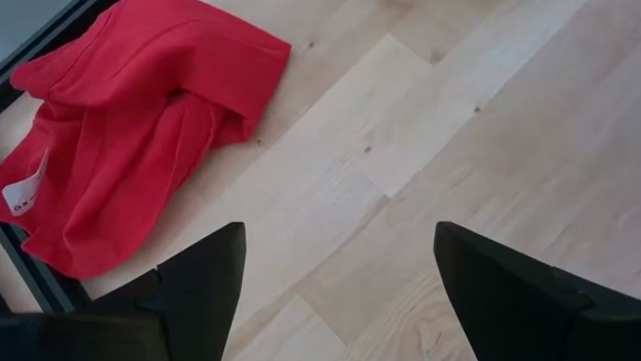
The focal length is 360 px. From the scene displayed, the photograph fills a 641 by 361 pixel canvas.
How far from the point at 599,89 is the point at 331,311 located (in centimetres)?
24.4

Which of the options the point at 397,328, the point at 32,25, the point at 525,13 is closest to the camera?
the point at 397,328

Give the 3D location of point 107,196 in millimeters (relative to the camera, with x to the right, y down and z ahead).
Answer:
(-156, 12, 258)

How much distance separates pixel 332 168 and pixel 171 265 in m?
0.199

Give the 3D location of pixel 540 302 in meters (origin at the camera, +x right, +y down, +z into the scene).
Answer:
(0.040, 0.022, 0.066)

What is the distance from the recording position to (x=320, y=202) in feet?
0.862

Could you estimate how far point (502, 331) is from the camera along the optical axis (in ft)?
0.253

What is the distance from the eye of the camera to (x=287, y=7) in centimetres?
30.7

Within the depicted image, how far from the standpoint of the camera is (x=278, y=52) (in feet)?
0.932

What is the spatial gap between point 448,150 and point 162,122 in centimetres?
20.8

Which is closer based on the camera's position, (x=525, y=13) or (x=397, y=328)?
(x=397, y=328)

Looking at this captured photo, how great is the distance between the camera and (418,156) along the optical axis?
0.262 metres

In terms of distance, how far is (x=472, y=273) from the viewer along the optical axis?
8.7 centimetres

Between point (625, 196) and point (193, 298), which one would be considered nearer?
point (193, 298)

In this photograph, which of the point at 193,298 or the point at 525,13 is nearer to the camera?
the point at 193,298

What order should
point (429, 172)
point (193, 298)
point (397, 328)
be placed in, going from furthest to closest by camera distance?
1. point (429, 172)
2. point (397, 328)
3. point (193, 298)

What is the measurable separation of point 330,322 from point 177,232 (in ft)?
0.429

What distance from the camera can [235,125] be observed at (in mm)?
269

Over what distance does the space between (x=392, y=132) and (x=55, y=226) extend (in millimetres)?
265

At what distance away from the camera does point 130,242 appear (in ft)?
0.818

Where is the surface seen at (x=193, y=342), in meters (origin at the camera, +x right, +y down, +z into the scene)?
(-0.025, 0.032, 0.070)

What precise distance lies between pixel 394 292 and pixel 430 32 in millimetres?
199

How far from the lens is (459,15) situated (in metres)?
0.285
